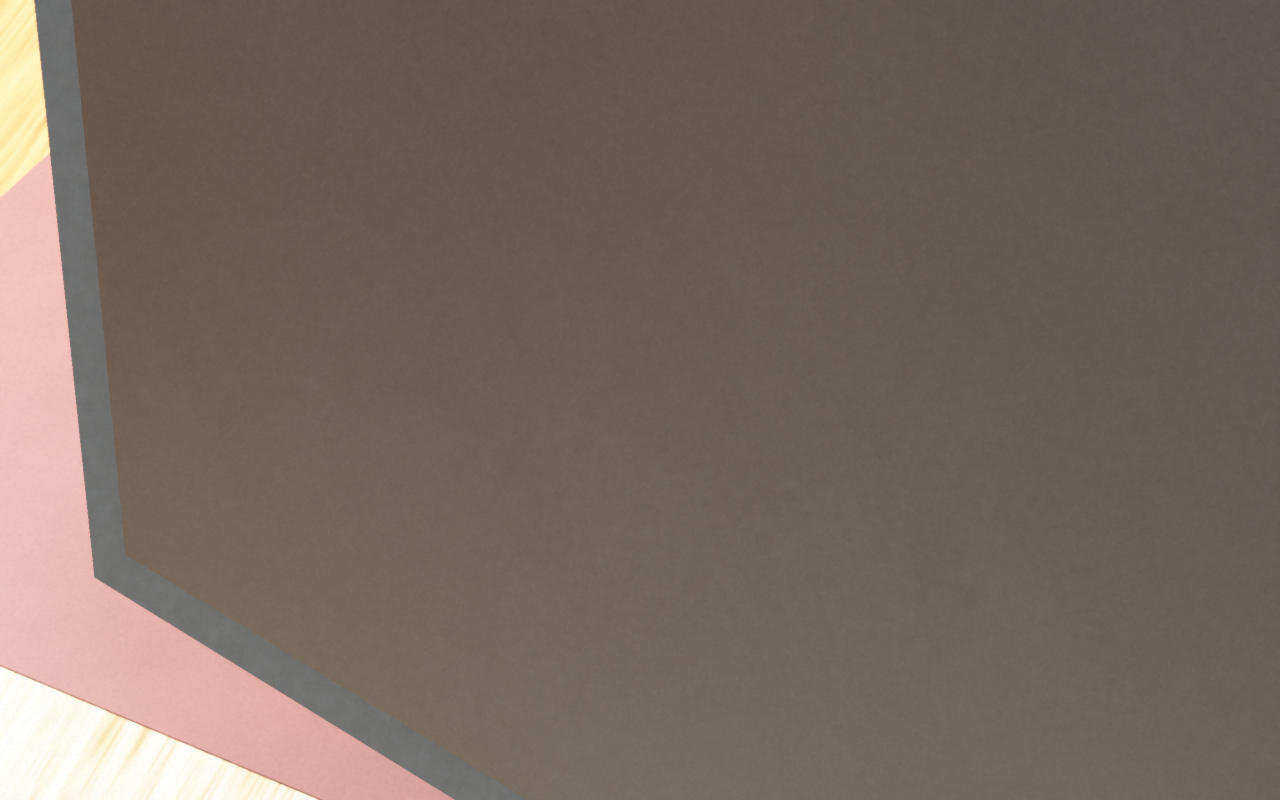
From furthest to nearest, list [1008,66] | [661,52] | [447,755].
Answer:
[447,755] > [661,52] > [1008,66]

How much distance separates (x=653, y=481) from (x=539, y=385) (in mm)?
22

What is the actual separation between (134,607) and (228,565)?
8.30 inches

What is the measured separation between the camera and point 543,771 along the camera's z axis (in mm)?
654

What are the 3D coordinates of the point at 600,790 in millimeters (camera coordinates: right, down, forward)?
(-6, 60, 646)

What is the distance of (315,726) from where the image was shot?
0.86 meters

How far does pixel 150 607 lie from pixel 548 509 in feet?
0.38

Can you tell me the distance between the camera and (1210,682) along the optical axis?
21.28 inches

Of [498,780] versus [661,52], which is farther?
[498,780]

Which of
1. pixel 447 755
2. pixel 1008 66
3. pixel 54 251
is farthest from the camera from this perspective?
pixel 54 251

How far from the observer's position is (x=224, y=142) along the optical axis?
0.62 metres

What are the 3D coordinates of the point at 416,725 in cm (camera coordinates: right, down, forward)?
(-3.6, 5.2, 67.1)

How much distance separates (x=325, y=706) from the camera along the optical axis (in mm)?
688

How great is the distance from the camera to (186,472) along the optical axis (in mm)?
678

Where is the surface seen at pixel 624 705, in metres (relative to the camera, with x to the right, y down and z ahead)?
(-0.002, 0.046, 0.630)

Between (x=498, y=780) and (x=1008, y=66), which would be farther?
(x=498, y=780)

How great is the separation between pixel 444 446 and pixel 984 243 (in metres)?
0.13

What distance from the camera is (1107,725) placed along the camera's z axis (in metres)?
0.56

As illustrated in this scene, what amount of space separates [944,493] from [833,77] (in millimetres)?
62

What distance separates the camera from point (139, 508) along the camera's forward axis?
693 millimetres

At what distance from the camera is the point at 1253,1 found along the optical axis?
476 mm

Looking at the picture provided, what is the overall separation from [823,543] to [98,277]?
14.6cm

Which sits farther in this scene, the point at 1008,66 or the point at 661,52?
the point at 661,52
